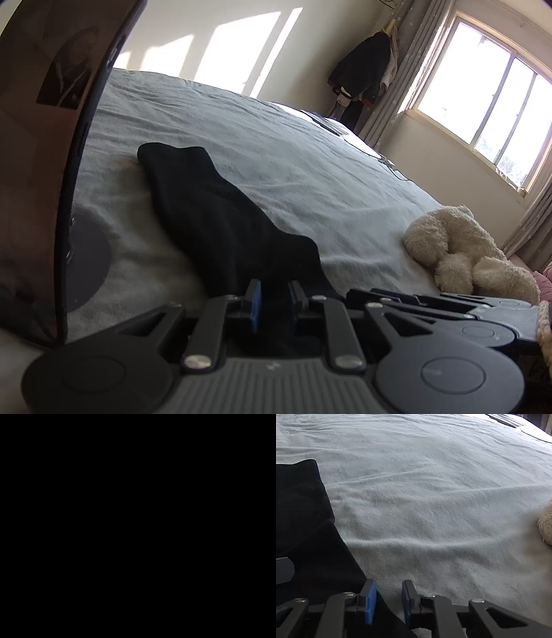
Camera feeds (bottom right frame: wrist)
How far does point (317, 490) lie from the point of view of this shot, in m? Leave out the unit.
0.241
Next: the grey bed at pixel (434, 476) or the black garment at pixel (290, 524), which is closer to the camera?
black garment
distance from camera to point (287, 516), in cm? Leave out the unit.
19.6
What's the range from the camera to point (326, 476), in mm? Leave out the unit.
280
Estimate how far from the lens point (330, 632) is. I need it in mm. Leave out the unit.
62
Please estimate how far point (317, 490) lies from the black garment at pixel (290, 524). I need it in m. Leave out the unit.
0.067
